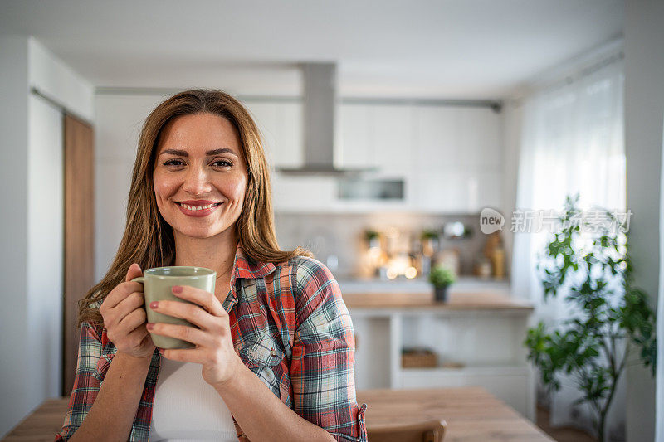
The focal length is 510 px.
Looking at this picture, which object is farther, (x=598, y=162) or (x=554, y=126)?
(x=554, y=126)

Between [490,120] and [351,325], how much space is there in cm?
471

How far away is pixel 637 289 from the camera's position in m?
2.37

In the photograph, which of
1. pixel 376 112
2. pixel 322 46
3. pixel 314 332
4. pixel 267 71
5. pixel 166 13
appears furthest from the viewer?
pixel 376 112

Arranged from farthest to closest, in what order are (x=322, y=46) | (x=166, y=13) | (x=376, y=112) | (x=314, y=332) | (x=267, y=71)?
1. (x=376, y=112)
2. (x=267, y=71)
3. (x=322, y=46)
4. (x=166, y=13)
5. (x=314, y=332)

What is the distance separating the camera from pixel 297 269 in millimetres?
914

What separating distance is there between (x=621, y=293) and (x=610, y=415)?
2.86ft

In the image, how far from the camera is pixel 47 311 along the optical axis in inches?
142

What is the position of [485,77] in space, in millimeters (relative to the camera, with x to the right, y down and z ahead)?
(1299, -1218, 4328)

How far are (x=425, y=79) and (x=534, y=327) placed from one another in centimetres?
223

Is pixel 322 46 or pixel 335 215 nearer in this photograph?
pixel 322 46

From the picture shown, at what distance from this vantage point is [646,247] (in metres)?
2.36

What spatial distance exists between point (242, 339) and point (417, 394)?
4.00 feet

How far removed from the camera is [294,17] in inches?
116

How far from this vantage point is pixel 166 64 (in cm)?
395

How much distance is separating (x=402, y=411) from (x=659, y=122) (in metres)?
1.74

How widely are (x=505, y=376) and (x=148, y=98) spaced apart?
3.86 m

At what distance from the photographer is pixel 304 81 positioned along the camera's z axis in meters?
3.88

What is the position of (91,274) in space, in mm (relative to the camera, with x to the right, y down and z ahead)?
(-2157, 484, 4582)

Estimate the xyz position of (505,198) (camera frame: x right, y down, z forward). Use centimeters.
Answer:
(174, -22, 509)

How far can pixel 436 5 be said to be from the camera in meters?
2.80

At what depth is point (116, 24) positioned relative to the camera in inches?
122

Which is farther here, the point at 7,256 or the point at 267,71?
the point at 267,71
